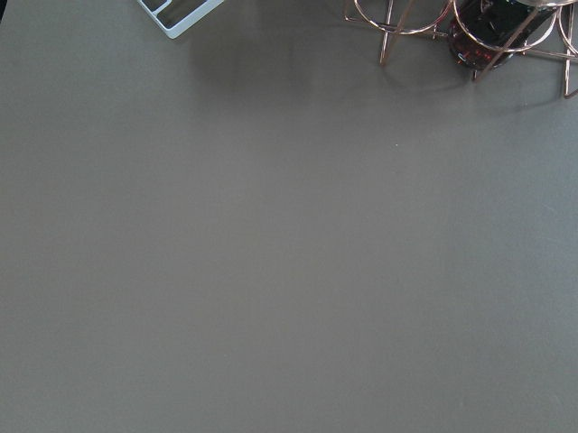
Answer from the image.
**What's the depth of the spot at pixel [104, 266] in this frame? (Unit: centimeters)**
Around 38.1 centimetres

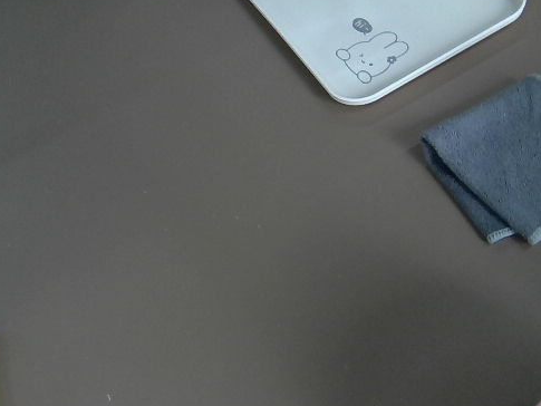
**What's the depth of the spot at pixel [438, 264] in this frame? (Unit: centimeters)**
Around 39.2 centimetres

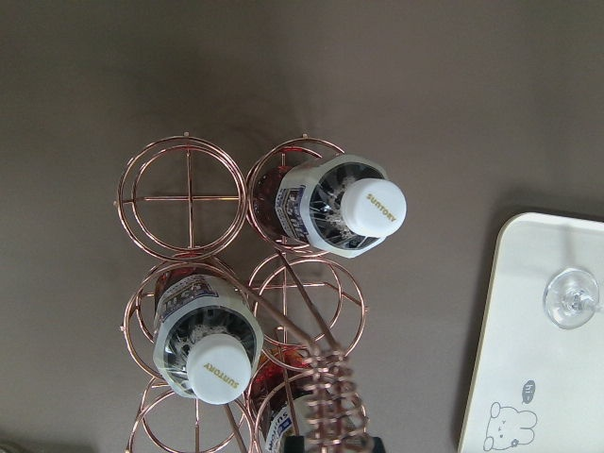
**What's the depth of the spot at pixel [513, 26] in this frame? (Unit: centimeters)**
Around 45.0 centimetres

